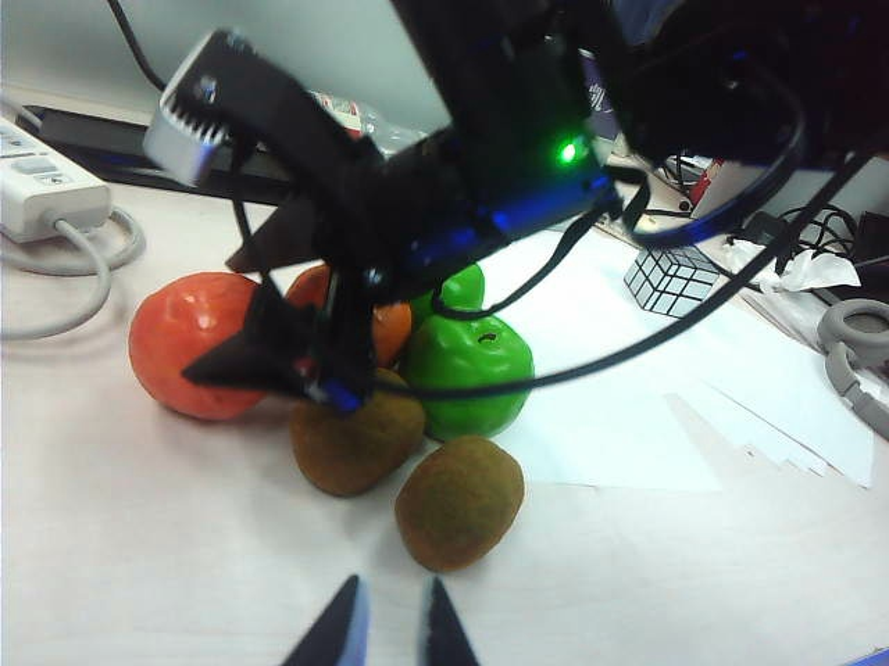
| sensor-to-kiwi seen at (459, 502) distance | 285 millimetres |
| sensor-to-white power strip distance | 366 millimetres |
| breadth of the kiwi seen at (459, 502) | 66 millimetres |
